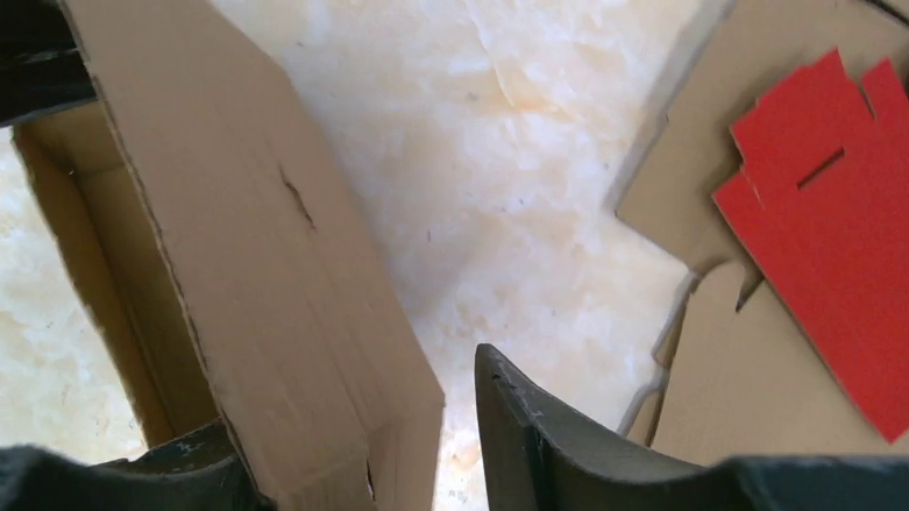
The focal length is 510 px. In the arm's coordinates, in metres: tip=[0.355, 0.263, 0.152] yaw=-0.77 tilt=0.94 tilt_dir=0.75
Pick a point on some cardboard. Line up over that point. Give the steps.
Cardboard: at (755, 398)
Going straight down, the gripper lands at: (394, 336)
Gap right in the image ≈ 0.207 m
Gap up in the image ≈ -0.036 m
Image right, in the arm's axes = (cos(yaw), sin(yaw)) = (cos(-0.77), sin(-0.77)) = (0.718, -0.696)
Image up, in the arm's axes = (-sin(yaw), cos(yaw)) = (0.696, 0.718)
Move = gap right · image right + gap up · image up = 0.207 · (0.718, -0.696) + (-0.036) · (0.696, 0.718) = (0.124, -0.170) m
Goal = tip + move = (0.355, 0.263) + (0.124, -0.170) = (0.479, 0.093) m
Distance to move = √(0.124² + (-0.170)²) = 0.210 m
Lined up to begin with (within 0.02 m)? 0.210 ≥ 0.02, so no
